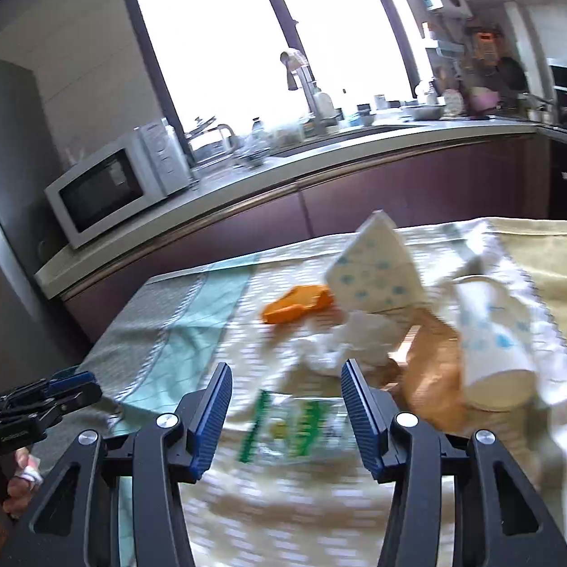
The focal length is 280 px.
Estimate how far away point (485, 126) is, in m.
0.701
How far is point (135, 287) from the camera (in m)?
0.653
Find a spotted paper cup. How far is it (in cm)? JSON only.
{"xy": [378, 269], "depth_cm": 22.9}
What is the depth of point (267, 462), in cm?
17.3
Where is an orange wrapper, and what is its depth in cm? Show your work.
Location: (294, 306)
Opposite edges: (290, 289), (300, 318)
Size in the image = sqrt((300 - 290)^2 + (318 - 289)^2) = 31 px
Physical size ≈ 3.3 cm
Depth = focal length * physical size / size in the image = 280 * 3.3 / 31 = 29.8 cm
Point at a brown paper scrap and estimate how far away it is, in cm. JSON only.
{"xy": [432, 375], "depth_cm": 16.5}
